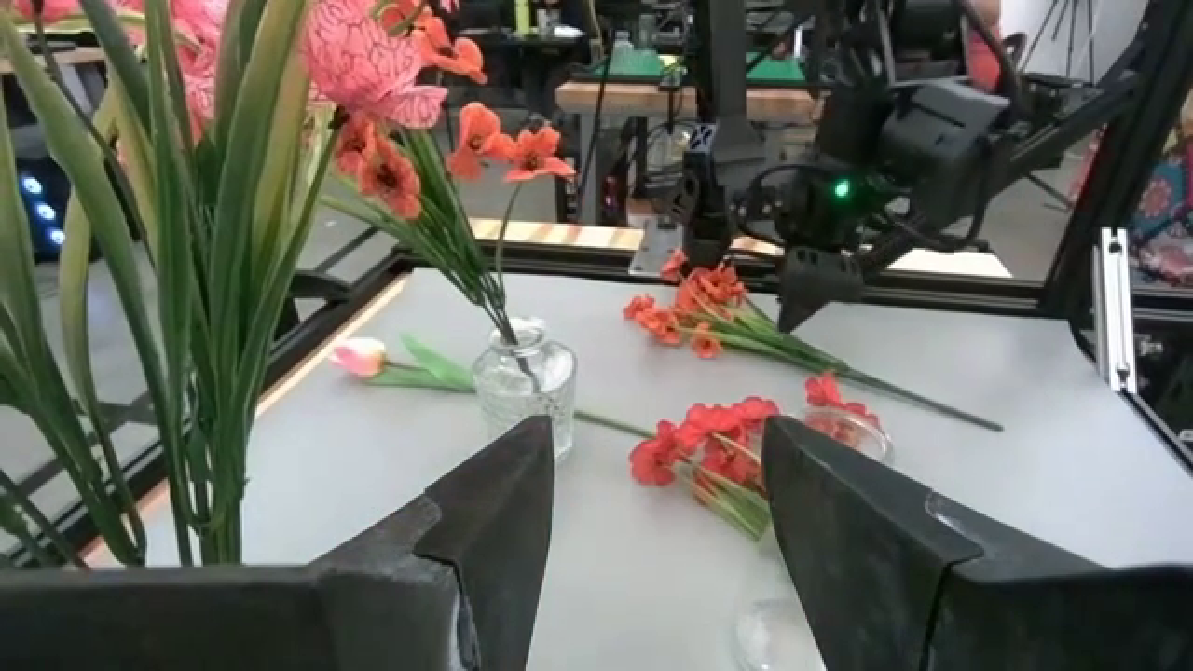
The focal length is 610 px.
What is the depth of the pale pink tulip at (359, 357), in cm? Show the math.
Actual span: about 5.0 cm
Edge pixels: (330, 357), (384, 357)
Apparent span = 384 - 330 = 54 px
Depth = focal length * actual span / apparent span = 610 * 5.0 / 54 = 56.5 cm
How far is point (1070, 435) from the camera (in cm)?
46.8
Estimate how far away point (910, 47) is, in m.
0.38
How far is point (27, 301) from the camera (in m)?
0.14
